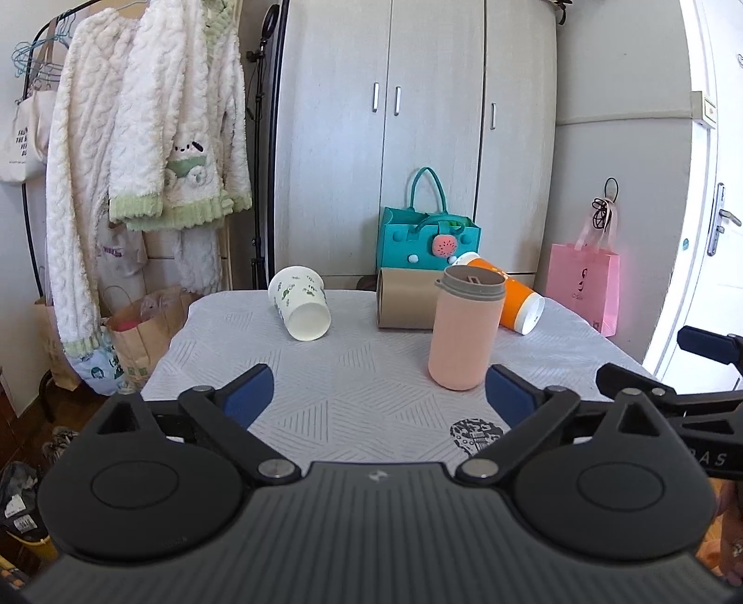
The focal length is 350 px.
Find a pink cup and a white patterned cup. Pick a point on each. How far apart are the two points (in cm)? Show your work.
Pink cup: at (473, 294), depth ≈ 28.3 cm
White patterned cup: at (297, 288), depth ≈ 39.7 cm
Offset in the image plane ≈ 17.2 cm
Depth offset = 39.7 − 28.3 = 11.4 cm
Distance = √(offset in the image plane² + depth offset²) = √(17.2² + 11.4²) = 20.6 cm
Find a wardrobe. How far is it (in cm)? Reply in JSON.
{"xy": [388, 88], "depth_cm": 97.4}
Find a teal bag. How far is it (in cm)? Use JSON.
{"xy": [413, 239], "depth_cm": 95.7}
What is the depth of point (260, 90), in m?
1.091
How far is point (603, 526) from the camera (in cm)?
3.5
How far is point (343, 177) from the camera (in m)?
1.050
